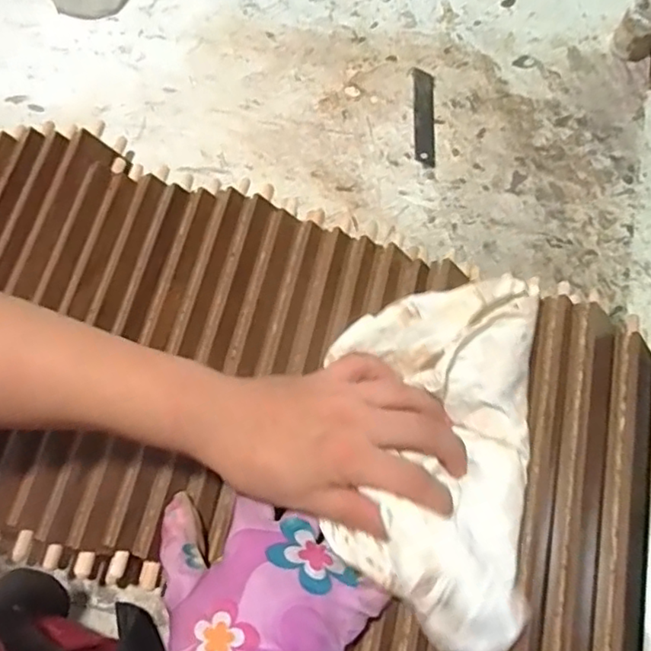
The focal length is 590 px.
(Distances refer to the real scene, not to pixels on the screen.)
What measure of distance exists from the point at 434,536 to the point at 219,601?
11.8 centimetres

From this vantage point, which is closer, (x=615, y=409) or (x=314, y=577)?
(x=314, y=577)

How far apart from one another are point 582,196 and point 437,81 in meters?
0.163

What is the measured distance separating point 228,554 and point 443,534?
11.8 centimetres

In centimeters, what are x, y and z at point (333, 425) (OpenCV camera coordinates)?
(0.5, 5.6, 32.7)

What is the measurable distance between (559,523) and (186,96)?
454 millimetres

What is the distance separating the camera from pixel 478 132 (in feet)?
1.707

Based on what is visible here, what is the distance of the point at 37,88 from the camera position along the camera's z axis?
0.537 m

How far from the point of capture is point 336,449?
0.317m

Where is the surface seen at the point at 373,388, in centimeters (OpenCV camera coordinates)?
(2.8, 3.8, 34.9)

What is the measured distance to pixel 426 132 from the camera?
0.517 meters

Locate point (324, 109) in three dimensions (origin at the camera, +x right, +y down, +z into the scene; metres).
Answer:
(-0.001, -0.187, 0.527)

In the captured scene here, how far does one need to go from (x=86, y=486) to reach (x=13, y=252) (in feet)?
0.592

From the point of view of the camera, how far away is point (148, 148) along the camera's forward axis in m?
0.511

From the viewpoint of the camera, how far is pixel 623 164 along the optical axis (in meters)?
0.508

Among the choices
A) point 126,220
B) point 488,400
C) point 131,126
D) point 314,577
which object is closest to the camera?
point 314,577

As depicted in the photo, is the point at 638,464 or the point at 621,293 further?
the point at 621,293

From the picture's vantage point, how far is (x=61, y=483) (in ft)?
1.193

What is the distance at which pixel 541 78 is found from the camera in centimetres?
54.2

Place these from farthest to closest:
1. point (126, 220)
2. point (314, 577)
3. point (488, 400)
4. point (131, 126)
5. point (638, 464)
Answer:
point (131, 126) → point (126, 220) → point (638, 464) → point (488, 400) → point (314, 577)

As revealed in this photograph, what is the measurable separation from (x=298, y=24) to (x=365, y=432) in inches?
16.28

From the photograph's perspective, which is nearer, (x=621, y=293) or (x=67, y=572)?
(x=67, y=572)

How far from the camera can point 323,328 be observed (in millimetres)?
405
